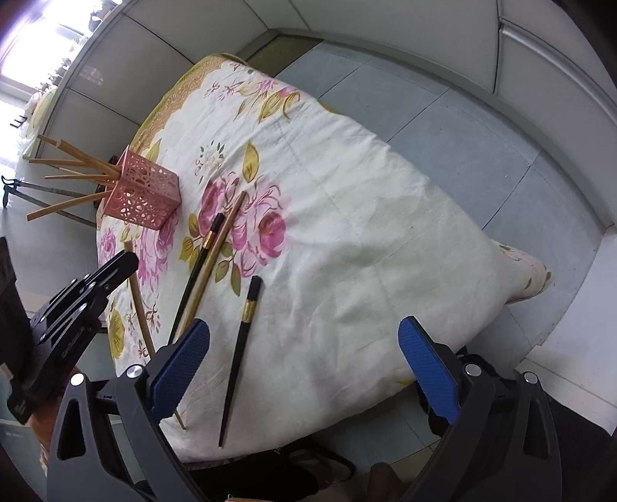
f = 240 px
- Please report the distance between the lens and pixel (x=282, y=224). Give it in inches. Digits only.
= 7.8
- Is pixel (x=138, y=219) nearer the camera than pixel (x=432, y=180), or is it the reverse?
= pixel (x=138, y=219)
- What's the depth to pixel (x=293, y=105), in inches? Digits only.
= 8.8
